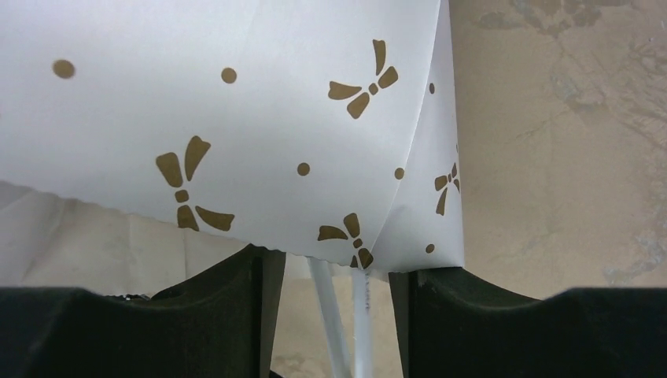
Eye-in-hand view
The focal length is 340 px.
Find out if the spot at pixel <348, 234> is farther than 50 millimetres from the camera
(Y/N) Y
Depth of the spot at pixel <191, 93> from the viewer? about 7.8 centimetres
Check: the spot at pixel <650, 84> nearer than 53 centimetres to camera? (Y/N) Y
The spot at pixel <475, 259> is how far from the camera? about 30.0 centimetres
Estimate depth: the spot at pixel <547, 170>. about 28.3 centimetres
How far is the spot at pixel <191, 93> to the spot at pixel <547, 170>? about 29.3 centimetres
